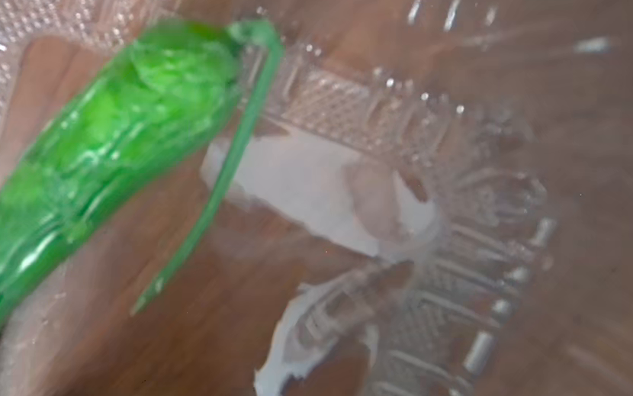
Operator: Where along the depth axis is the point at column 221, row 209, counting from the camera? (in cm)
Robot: 8.5 cm.
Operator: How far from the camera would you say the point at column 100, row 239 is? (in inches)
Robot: 3.1 in.
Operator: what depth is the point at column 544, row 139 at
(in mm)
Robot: 98 mm.
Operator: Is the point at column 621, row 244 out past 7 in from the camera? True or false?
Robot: False.
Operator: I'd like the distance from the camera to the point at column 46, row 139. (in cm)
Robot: 7.0 cm.
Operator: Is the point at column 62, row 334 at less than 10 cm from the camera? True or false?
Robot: True.
